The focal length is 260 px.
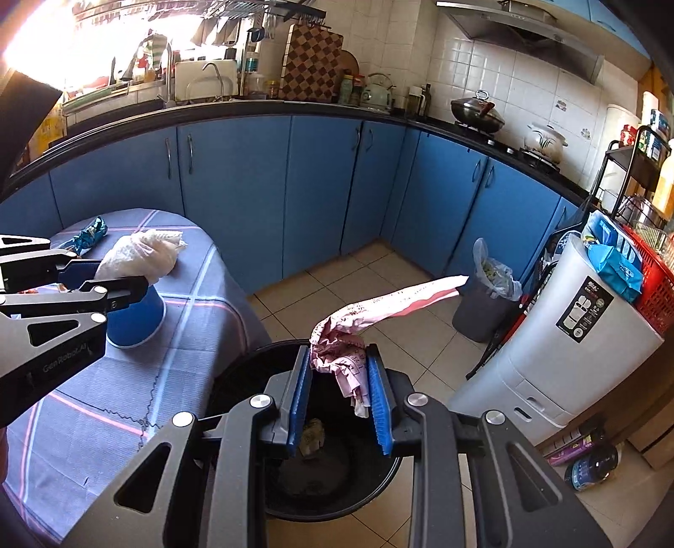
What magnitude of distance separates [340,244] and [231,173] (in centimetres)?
73.0

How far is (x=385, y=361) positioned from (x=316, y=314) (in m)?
0.347

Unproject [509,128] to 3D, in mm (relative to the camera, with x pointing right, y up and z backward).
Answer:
(1059, 965, -1097)

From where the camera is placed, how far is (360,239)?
1415mm

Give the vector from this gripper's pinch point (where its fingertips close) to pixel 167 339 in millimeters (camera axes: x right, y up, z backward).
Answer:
(-166, -15, -80)

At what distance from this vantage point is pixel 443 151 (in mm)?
1049

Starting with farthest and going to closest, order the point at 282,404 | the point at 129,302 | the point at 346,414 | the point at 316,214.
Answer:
the point at 316,214, the point at 346,414, the point at 129,302, the point at 282,404

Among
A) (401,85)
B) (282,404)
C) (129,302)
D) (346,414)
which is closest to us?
(282,404)

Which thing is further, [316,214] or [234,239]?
[316,214]

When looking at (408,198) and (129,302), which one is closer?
(129,302)

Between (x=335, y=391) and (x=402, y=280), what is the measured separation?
1.055m

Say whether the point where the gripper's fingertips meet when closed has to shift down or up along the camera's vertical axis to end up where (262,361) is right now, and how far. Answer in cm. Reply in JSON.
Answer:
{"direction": "down", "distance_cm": 6.1}

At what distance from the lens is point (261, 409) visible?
71 mm

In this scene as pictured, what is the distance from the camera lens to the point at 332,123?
0.828 metres

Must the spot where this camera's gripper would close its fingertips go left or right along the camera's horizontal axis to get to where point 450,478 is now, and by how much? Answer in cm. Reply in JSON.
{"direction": "right", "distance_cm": 2.5}

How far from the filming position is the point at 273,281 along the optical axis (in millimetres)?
1119

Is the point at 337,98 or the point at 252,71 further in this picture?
the point at 337,98

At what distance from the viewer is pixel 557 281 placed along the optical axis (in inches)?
16.53

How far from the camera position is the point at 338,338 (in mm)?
110

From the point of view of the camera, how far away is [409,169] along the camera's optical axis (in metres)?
1.228

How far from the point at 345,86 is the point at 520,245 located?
52.12 inches

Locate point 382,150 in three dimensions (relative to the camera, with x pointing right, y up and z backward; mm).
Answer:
(219, 650, -1102)

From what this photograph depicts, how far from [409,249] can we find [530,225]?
710 millimetres

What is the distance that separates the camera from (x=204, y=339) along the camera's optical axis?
0.719 ft

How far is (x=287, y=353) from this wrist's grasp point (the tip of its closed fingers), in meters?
0.216

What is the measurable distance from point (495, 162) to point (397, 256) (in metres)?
0.806

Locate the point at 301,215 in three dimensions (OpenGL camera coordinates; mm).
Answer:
(-141, 286, -1012)
